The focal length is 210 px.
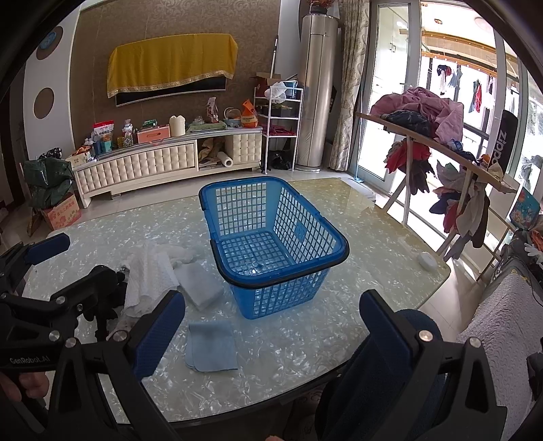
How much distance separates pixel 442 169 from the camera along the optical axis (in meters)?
0.519

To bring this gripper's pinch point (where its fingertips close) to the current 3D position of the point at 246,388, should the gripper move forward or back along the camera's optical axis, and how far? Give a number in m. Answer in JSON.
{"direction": "forward", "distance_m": 0.072}

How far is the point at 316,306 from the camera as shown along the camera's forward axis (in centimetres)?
31.1

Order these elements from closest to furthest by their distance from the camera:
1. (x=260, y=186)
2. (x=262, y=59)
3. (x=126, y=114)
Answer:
(x=260, y=186)
(x=126, y=114)
(x=262, y=59)

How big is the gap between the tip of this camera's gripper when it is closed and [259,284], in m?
0.078

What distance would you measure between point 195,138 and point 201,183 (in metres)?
0.347

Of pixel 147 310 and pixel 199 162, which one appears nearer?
pixel 147 310

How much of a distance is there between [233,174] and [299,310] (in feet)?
4.957

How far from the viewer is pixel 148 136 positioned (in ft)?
3.799

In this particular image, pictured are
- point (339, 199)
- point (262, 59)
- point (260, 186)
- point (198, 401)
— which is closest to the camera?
point (198, 401)

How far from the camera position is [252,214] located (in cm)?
42.9

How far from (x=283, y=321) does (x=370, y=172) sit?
6.039 ft

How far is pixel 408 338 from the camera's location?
2.36 inches

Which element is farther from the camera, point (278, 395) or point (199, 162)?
point (199, 162)

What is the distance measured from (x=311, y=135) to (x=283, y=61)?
78.9 cm

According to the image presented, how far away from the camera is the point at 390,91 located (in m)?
1.250

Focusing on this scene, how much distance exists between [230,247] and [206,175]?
4.545 feet

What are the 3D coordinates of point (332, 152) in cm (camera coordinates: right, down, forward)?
(57.4, -76.3, 182.0)

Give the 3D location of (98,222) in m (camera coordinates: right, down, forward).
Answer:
(-0.482, -0.030, 0.427)

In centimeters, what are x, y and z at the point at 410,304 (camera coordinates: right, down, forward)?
(26.0, 13.5, 31.2)

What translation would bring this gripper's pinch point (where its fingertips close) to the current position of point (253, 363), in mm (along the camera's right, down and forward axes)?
(-25, 134, 102)

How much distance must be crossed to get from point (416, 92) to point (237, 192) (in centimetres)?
73.0

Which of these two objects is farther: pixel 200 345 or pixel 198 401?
pixel 200 345

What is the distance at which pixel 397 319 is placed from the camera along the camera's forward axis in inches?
2.81

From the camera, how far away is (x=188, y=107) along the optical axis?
139.5cm

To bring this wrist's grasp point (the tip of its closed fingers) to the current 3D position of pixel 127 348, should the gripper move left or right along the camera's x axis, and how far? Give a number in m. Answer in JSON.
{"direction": "left", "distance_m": 0.056}

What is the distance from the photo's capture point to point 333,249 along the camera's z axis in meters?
0.283
